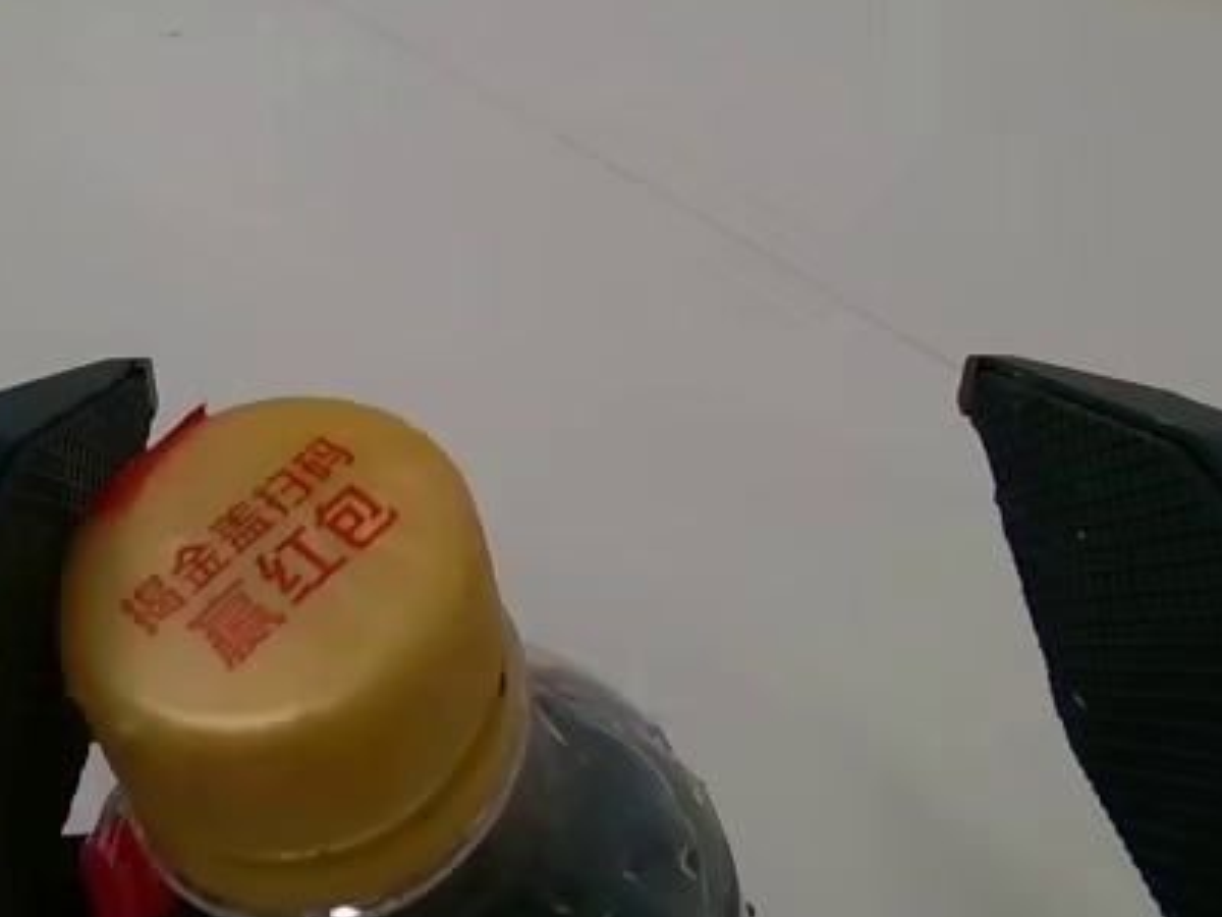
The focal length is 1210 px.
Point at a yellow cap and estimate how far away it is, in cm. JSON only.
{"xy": [291, 655], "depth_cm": 7.1}
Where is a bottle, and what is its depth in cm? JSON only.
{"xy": [380, 808], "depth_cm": 7.2}
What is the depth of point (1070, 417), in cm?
8.6
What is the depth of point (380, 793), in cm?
7.1
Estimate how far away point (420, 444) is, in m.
0.09
